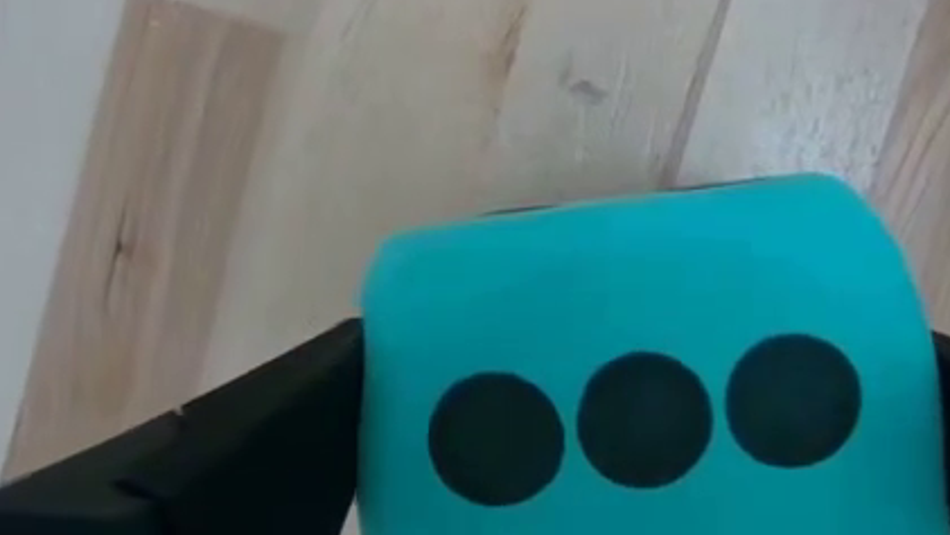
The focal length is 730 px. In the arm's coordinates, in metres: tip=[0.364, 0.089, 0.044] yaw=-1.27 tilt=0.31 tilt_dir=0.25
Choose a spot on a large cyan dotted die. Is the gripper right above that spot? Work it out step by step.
Large cyan dotted die: pixel (655, 466)
Going straight down, the gripper lands at: (643, 354)
Gap right in the image ≈ -0.001 m
Gap up in the image ≈ -0.009 m
Image right, in the arm's axes = (cos(yaw), sin(yaw)) = (cos(-1.27), sin(-1.27)) = (0.296, -0.955)
Image up, in the arm's axes = (-sin(yaw), cos(yaw)) = (0.955, 0.296)
Move = gap right × image right + gap up × image up = -0.001 × (0.296, -0.955) + (-0.009) × (0.955, 0.296) = (-0.009, -0.002) m
Target = tip + move = (0.364, 0.089) + (-0.009, -0.002) = (0.355, 0.087) m
Distance to move = √((-0.009)² + (-0.002)²) = 0.009 m
Lined up (within 0.02 m)? 0.009 < 0.02, so yes
